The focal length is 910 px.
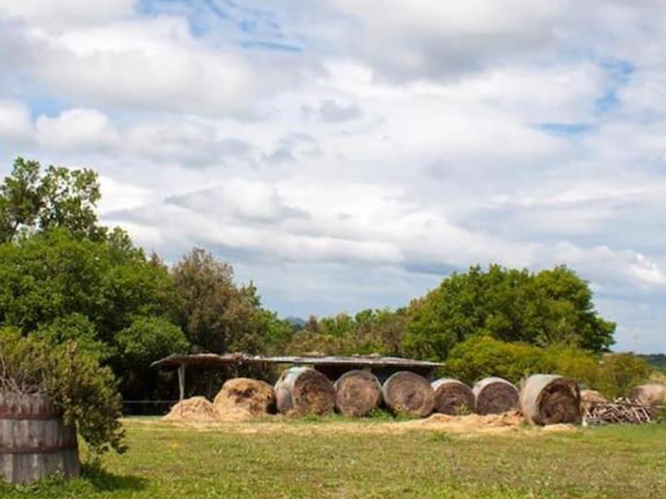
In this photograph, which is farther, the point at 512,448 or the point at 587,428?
the point at 587,428

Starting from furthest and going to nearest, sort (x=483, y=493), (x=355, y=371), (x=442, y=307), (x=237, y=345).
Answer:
1. (x=442, y=307)
2. (x=237, y=345)
3. (x=355, y=371)
4. (x=483, y=493)

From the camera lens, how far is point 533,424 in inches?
1319

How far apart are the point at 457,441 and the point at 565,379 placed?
992 centimetres

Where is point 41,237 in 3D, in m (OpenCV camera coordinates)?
(-15.08, -0.61, 46.79)

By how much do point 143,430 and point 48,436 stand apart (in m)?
15.0

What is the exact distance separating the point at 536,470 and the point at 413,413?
20.5 m

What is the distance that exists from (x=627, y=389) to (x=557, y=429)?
12360 mm

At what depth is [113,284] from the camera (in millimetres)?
43356

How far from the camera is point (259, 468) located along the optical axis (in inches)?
684

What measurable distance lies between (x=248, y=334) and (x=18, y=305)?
15.7 metres

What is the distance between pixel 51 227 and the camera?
53167mm

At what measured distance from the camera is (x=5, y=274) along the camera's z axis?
41076 mm

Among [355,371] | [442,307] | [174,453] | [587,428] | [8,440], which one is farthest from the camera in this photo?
[442,307]

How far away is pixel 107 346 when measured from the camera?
40718mm

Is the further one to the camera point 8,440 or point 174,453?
point 174,453

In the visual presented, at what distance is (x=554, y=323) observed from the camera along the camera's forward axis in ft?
194

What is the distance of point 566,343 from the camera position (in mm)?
55231

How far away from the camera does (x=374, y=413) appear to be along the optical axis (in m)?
39.2

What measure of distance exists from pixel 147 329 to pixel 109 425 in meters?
29.9

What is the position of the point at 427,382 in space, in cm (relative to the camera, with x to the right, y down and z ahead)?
(405, 576, 3968)

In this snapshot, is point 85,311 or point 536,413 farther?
point 85,311

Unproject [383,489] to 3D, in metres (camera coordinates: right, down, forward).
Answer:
(0.81, 3.91, 14.95)
